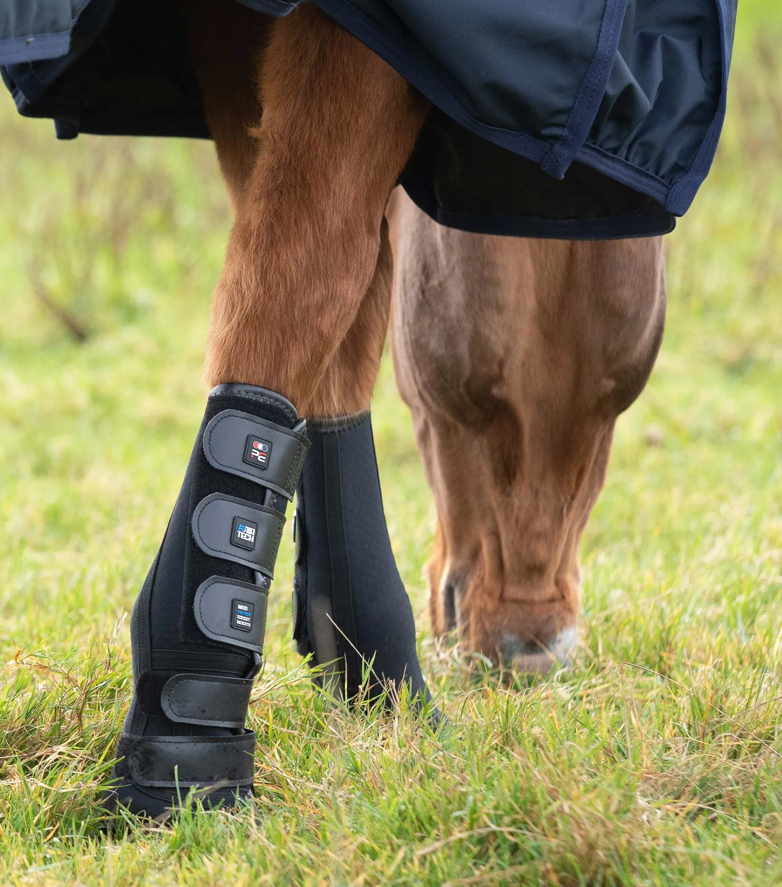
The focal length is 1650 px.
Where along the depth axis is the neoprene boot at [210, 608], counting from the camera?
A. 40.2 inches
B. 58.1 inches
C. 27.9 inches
B
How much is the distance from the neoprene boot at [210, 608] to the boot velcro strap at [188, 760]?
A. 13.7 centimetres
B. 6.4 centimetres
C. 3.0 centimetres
A
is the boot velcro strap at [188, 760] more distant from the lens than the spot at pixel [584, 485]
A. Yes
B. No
B
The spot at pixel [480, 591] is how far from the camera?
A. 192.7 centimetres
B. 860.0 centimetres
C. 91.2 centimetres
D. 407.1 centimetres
A
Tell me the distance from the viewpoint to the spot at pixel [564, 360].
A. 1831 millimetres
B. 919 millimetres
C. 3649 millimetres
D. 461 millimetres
A
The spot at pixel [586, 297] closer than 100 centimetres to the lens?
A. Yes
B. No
B
